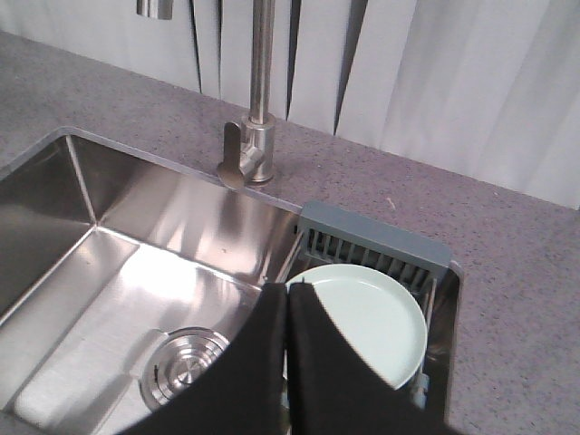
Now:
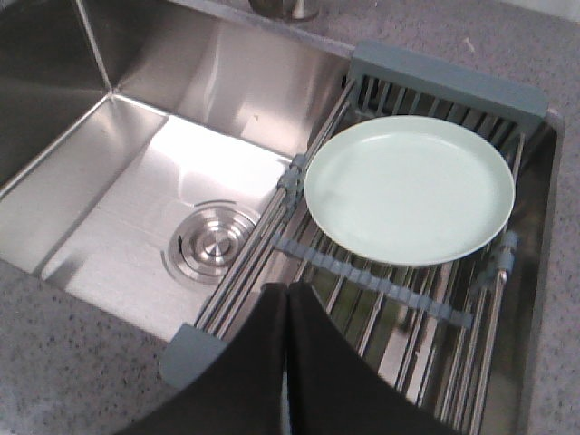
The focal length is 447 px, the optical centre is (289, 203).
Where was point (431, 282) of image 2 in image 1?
hidden
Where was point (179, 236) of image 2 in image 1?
[155, 366]
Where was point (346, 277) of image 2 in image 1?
hidden
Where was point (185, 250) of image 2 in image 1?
[160, 380]
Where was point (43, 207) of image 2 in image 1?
[29, 340]
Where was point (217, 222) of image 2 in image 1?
[189, 350]
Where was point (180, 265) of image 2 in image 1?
[156, 396]
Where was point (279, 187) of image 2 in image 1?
hidden
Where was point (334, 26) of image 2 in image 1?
[286, 187]
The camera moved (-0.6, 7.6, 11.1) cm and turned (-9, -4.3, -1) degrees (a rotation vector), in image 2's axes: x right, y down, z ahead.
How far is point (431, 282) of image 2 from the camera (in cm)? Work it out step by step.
Same point in image 1: hidden, so can't triangulate
Depth ≈ 39.1 cm
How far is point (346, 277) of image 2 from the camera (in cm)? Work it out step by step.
Same point in image 1: hidden, so can't triangulate
Depth ≈ 39.1 cm
